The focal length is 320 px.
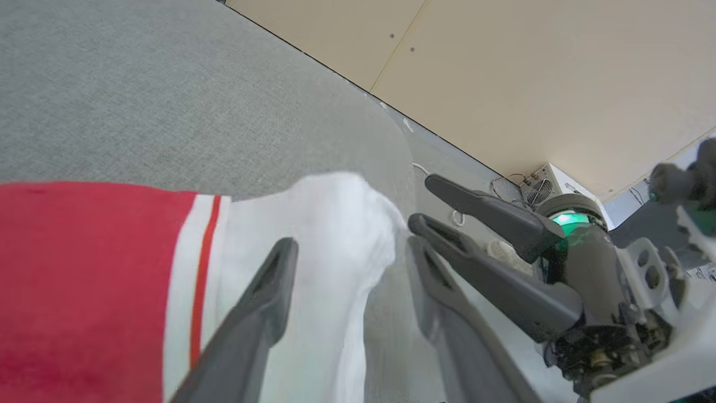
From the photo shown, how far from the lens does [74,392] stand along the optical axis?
0.095 metres

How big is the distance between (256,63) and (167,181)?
0.194 m

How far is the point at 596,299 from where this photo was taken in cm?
13.5

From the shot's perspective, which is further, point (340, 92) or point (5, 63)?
point (340, 92)

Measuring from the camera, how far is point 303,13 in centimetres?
103.4

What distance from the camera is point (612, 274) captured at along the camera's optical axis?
14.0cm

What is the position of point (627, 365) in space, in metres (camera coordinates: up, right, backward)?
(-0.060, 0.099, -0.119)

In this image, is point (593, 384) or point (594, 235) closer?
point (593, 384)

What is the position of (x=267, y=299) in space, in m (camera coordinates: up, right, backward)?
(-0.024, -0.022, -0.077)

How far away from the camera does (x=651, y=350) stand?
11.7 centimetres

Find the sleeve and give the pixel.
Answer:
[331, 233]

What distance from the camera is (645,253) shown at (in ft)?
0.446

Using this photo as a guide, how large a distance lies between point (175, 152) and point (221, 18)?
241 mm

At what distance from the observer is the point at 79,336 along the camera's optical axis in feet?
0.326

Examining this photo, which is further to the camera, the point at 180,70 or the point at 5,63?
the point at 180,70

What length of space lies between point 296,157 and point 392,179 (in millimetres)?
117

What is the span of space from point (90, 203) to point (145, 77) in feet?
0.436

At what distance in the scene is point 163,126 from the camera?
0.626 feet
